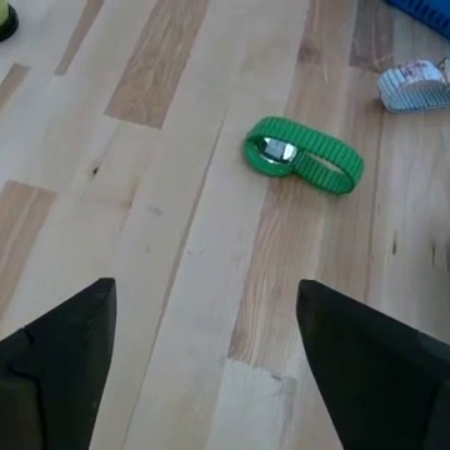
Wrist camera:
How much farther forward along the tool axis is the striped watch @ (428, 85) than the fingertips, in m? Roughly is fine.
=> 0.22 m.
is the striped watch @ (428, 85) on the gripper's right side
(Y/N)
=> Y.
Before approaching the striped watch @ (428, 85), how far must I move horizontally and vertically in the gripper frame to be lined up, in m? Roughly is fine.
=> Right: 0.18 m and up: 0.05 m.
